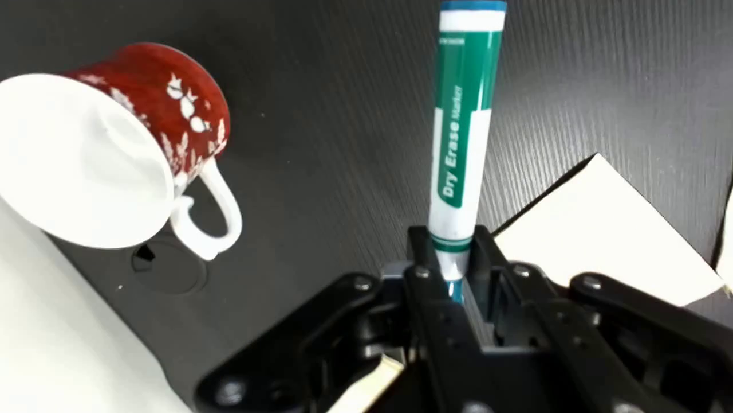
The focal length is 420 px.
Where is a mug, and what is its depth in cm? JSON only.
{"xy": [171, 103], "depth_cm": 21.9}
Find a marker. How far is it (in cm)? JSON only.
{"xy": [462, 125], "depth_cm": 13.0}
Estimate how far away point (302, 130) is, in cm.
28.1
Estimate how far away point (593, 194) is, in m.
0.295
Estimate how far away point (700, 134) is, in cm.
27.2
